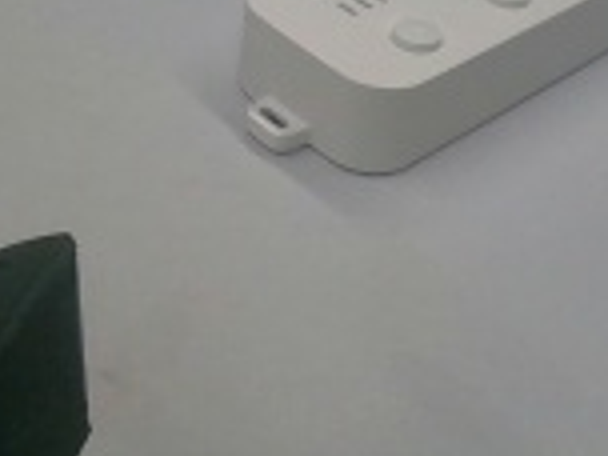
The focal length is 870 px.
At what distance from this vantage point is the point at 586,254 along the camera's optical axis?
24.1 cm

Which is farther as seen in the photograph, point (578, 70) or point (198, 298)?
point (578, 70)

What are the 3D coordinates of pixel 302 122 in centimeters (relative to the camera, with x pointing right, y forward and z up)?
(-0.1, 25.4, 3.1)

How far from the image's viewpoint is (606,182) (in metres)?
0.264

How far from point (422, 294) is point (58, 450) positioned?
145 mm

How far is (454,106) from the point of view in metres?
0.254

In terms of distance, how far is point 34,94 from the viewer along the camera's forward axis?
26.6 cm

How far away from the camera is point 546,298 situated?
228 millimetres

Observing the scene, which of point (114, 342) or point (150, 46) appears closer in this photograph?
point (114, 342)

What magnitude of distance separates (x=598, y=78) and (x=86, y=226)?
18.3 cm

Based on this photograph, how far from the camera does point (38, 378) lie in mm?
84

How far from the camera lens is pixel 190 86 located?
10.88 inches

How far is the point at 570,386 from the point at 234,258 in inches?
3.50

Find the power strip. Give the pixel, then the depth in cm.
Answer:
[486,2], 26.9 cm

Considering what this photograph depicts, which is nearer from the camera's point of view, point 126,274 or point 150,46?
point 126,274

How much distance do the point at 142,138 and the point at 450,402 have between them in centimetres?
11.9

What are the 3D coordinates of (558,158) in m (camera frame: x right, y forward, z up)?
(0.078, 0.270, 0.022)

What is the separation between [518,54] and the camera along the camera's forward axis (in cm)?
26.5
